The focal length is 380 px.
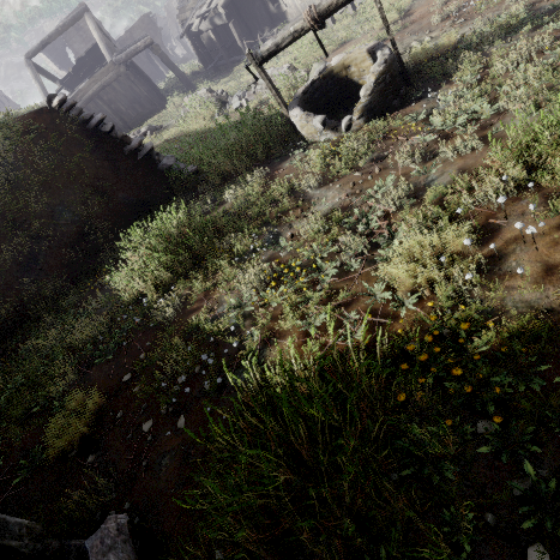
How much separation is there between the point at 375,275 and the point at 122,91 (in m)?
23.0

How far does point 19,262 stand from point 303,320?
224 inches

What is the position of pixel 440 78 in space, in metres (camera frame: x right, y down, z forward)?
(2.60, -3.28, 6.38)

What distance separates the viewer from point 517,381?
7.68 ft

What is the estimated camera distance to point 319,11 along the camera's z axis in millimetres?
5977

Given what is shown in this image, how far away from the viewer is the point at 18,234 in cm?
658

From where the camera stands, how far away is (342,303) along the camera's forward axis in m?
3.64

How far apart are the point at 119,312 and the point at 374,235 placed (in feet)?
11.7

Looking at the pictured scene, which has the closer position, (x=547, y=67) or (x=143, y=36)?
(x=547, y=67)

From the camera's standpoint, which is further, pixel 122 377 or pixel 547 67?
pixel 547 67

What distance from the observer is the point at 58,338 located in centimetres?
530

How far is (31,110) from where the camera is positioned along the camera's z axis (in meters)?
7.17

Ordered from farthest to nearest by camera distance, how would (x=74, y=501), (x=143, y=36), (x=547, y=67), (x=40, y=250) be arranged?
(x=143, y=36), (x=40, y=250), (x=547, y=67), (x=74, y=501)

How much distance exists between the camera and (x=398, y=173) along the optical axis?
500cm

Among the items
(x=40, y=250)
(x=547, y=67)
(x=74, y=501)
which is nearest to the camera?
(x=74, y=501)

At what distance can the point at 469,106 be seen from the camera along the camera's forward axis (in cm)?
516

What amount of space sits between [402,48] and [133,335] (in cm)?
869

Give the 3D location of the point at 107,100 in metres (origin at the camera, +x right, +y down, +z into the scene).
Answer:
(-10.00, -10.38, 21.36)

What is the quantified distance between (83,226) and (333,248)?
16.6 feet

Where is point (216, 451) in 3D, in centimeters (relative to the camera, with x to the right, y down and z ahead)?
(-48, 129, 288)

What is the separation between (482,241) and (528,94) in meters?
2.73

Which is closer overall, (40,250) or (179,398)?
(179,398)

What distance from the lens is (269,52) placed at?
642 cm
